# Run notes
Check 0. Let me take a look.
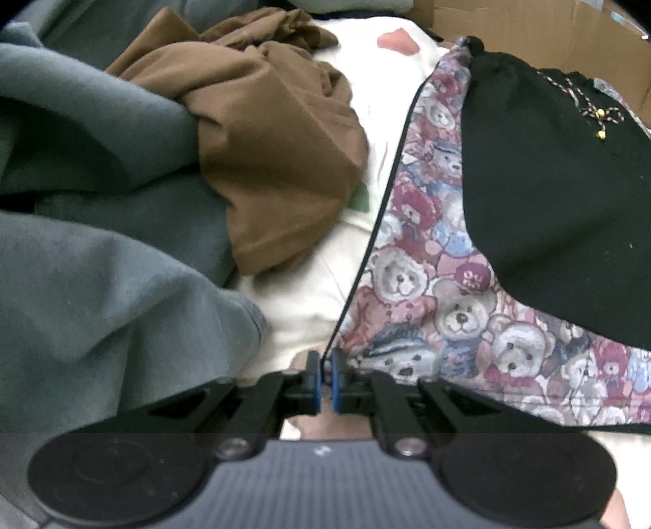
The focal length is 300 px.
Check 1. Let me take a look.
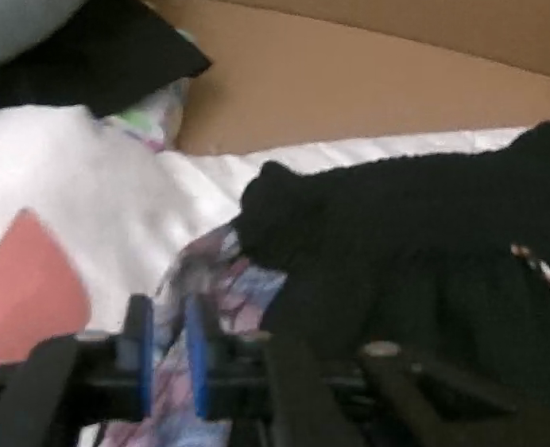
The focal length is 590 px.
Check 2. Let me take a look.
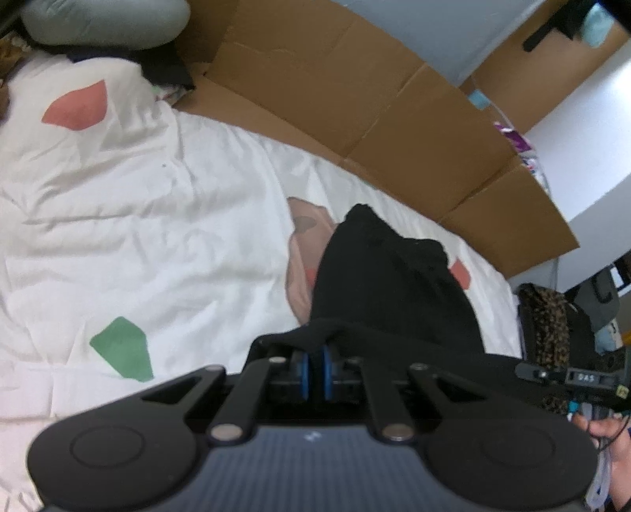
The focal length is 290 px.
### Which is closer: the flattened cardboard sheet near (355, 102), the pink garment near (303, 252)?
The pink garment

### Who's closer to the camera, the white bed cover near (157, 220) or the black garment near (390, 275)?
The white bed cover

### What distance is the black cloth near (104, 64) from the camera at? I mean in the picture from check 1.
~295 mm

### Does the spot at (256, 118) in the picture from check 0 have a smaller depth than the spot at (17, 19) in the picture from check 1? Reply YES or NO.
YES

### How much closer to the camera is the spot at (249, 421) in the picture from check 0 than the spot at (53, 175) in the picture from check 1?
161 mm

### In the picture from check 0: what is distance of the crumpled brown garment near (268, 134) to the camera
~177 mm

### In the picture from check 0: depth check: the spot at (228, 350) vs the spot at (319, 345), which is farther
The spot at (319, 345)

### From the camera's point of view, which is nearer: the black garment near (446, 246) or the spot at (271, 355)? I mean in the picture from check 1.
The spot at (271, 355)

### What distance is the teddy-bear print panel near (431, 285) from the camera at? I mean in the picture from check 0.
~215 mm

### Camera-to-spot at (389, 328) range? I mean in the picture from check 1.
~249 mm

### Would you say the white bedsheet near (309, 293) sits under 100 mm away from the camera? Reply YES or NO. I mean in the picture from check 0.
NO

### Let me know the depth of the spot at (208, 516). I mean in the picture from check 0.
~37 mm

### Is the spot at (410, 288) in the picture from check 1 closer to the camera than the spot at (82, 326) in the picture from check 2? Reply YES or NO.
NO

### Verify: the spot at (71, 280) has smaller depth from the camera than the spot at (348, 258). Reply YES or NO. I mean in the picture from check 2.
YES

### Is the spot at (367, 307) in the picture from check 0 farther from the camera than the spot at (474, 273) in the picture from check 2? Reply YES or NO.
NO

